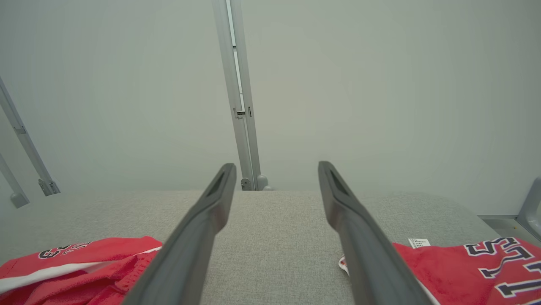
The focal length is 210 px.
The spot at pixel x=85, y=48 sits 68.7 cm from the camera.
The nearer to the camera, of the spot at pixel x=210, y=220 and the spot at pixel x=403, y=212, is the spot at pixel x=210, y=220.
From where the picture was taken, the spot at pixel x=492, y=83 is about 55.0 cm away.
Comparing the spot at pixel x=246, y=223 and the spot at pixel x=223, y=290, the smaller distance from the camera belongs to the spot at pixel x=223, y=290.
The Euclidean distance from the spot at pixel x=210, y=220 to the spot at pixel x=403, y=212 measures 40.0 cm.
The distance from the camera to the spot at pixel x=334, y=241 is 31.2 cm.
